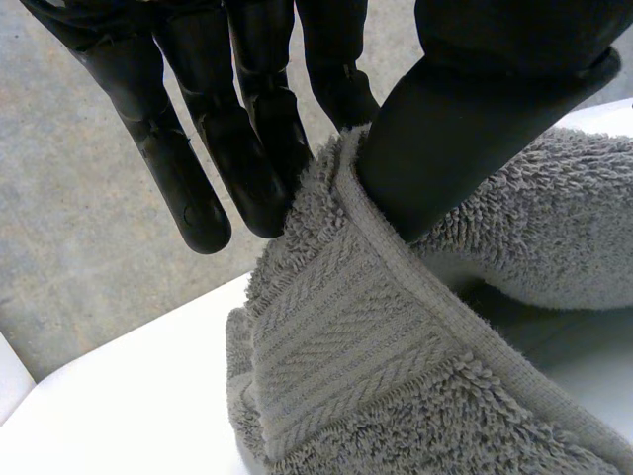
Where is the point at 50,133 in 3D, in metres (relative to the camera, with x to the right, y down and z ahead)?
(-0.417, -0.169, 0.602)

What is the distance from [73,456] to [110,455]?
0.052 metres

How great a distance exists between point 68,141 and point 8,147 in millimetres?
82

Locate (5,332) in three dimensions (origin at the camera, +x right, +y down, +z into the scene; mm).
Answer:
(-498, 147, 615)

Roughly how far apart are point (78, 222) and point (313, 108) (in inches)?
17.73

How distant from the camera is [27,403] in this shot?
55.2 cm

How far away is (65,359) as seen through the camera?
2.110 feet

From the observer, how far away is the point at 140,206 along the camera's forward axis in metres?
0.654

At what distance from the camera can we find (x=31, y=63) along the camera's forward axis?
1.915 ft

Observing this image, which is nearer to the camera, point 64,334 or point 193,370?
point 193,370

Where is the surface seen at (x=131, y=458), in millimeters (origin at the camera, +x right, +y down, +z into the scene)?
(-173, 202, 357)

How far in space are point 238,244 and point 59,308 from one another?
0.309m

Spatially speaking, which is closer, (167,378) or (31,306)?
(167,378)

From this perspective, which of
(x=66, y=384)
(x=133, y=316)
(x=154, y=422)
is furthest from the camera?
(x=133, y=316)

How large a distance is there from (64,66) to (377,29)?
0.548 m

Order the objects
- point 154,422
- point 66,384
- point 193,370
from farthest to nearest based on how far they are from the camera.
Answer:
point 66,384
point 193,370
point 154,422

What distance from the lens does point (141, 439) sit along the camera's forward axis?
1.244 feet

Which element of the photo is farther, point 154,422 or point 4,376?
point 4,376

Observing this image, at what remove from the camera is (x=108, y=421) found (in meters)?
0.430

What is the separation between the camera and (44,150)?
60.2 centimetres

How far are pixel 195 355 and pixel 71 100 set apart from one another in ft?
1.461

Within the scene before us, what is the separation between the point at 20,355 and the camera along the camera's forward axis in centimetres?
62.3

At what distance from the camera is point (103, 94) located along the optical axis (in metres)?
0.618
